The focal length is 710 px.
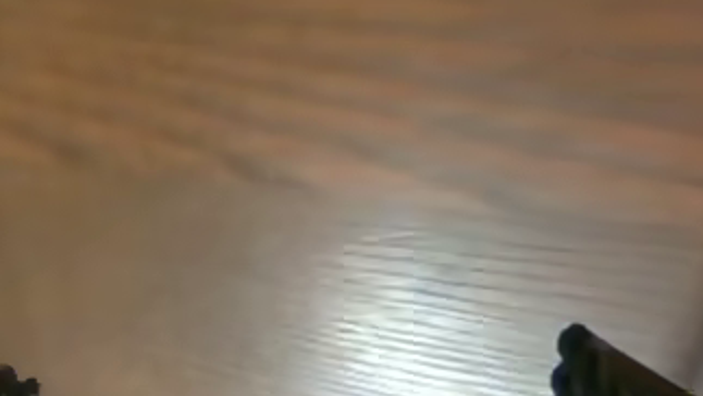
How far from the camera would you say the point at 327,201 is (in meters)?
0.26

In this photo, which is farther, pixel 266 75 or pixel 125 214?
pixel 125 214

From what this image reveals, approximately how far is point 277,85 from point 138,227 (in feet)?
0.29

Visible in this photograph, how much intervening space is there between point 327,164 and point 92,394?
0.16 metres

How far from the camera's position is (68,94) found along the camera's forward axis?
28.4 cm

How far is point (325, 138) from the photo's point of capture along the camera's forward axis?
0.836 feet

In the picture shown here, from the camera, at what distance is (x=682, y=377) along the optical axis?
0.24 m

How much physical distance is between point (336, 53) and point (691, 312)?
0.14m

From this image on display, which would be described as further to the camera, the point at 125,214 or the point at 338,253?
the point at 125,214

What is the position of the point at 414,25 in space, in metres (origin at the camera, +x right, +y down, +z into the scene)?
(0.020, -0.058, 0.237)

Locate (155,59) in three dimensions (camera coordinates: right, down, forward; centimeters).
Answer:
(-7.7, -5.4, 26.8)

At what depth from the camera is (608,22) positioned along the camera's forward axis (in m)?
0.22

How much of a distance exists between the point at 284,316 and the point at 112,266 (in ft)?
0.26

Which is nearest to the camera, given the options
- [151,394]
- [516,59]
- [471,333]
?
[516,59]

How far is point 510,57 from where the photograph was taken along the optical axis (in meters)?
0.23

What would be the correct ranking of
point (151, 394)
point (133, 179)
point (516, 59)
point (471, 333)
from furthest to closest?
point (151, 394) > point (133, 179) > point (471, 333) > point (516, 59)

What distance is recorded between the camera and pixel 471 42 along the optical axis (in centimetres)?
23.3

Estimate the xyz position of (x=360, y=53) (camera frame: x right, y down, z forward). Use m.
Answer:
(0.002, -0.050, 0.244)

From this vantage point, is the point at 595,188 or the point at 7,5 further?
the point at 7,5

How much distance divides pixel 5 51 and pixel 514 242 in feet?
0.73

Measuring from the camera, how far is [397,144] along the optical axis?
9.75 inches

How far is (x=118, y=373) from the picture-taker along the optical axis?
30.7cm

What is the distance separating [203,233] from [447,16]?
125mm
